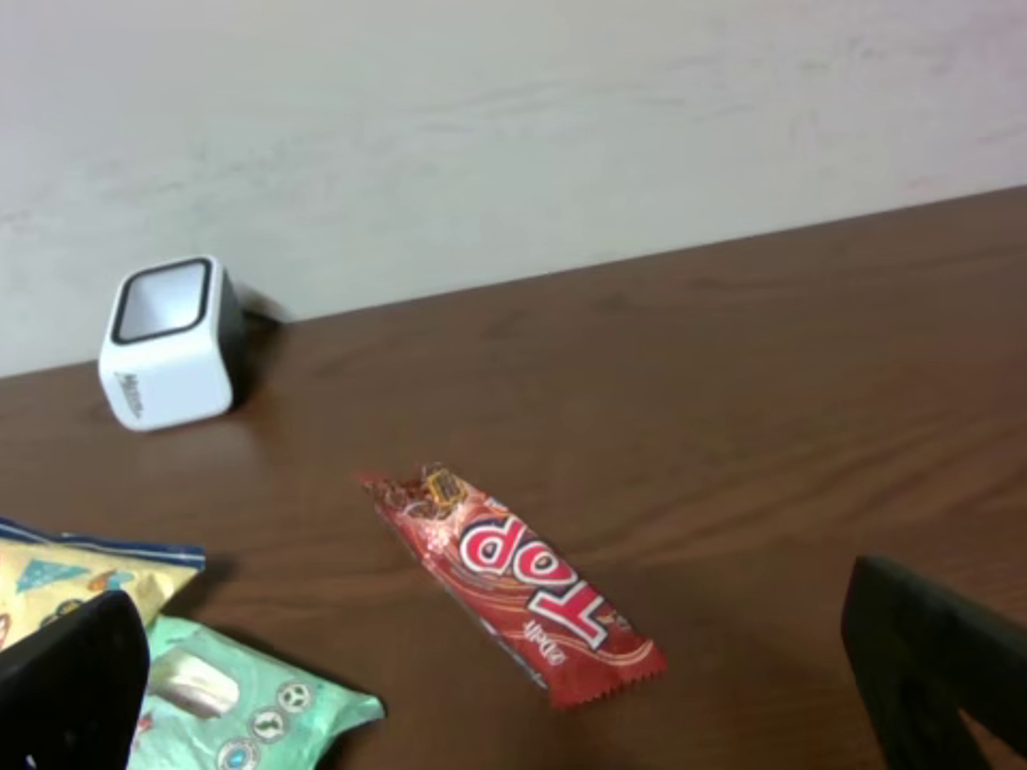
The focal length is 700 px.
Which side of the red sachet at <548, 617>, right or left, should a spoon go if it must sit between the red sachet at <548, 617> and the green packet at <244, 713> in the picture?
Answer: left
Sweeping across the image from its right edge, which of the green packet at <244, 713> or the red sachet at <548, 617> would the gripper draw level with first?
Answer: the red sachet
